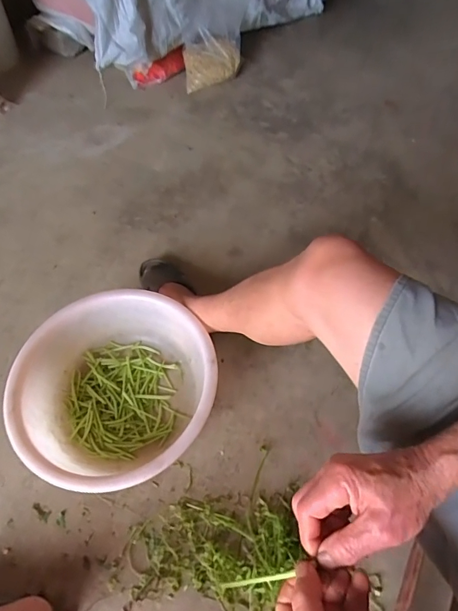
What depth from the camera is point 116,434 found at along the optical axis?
793 millimetres

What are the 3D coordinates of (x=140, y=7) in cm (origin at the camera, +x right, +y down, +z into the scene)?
(-32.4, -108.3, 143.3)

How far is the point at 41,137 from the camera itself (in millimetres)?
1430

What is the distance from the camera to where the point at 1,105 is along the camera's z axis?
153.7 cm

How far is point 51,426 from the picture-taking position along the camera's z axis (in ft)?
2.572

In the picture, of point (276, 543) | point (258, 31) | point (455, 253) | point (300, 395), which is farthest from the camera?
point (258, 31)

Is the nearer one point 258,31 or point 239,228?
point 239,228

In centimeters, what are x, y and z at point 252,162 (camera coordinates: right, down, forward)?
(7.5, -47.2, 133.5)

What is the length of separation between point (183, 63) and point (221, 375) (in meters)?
1.439

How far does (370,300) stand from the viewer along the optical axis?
46.2 centimetres

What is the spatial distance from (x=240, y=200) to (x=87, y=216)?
44.4 cm

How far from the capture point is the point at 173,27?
1646mm

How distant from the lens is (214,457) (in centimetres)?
77.9

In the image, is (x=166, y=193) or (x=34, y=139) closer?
(x=166, y=193)

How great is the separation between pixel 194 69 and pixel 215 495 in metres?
1.579

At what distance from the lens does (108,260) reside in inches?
41.48

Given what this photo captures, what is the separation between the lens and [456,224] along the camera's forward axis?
42.77 inches

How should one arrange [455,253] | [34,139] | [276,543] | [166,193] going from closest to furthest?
[276,543] < [455,253] < [166,193] < [34,139]

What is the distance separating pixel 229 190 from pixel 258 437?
0.731m

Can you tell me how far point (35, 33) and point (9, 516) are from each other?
2.018 meters

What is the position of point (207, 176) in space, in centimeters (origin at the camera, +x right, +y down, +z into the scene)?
(-7.0, -41.3, 129.2)

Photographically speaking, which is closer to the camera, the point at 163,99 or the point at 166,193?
the point at 166,193

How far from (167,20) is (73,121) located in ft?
1.974
